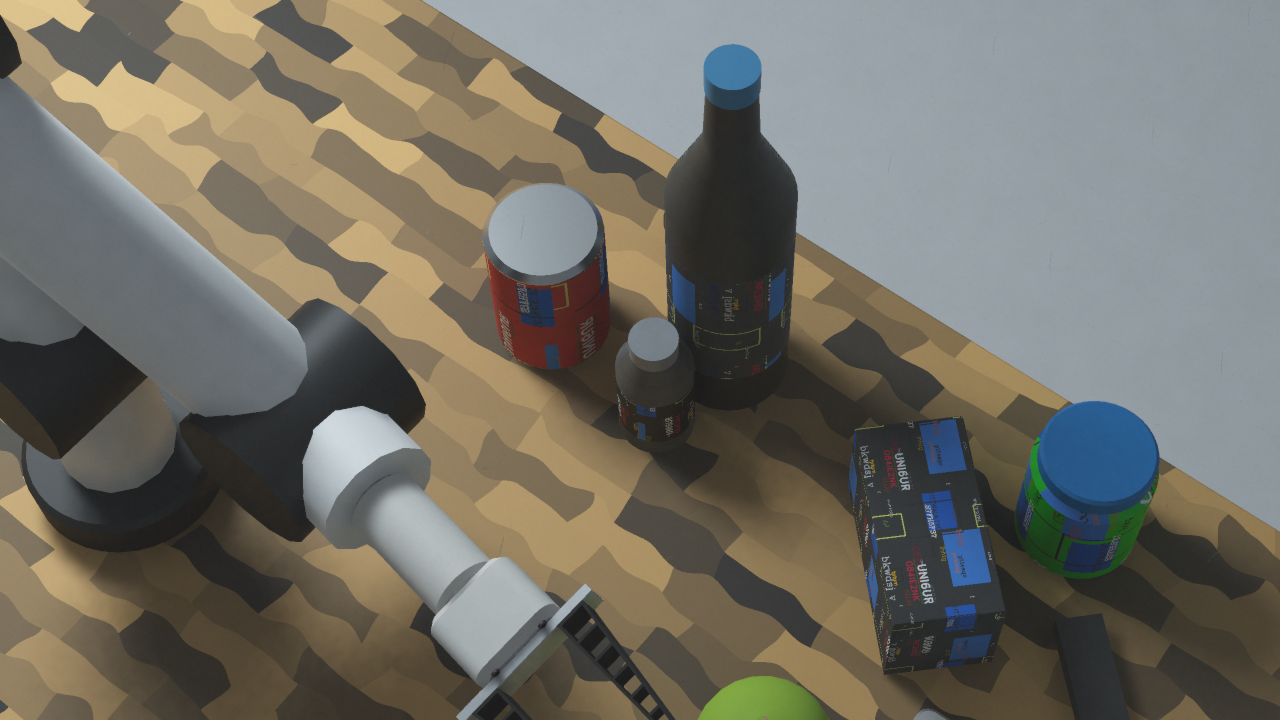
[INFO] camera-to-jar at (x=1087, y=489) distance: 1.19 m
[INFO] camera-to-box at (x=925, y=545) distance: 1.21 m
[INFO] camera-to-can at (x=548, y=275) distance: 1.26 m
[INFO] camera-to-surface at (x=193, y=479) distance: 1.29 m
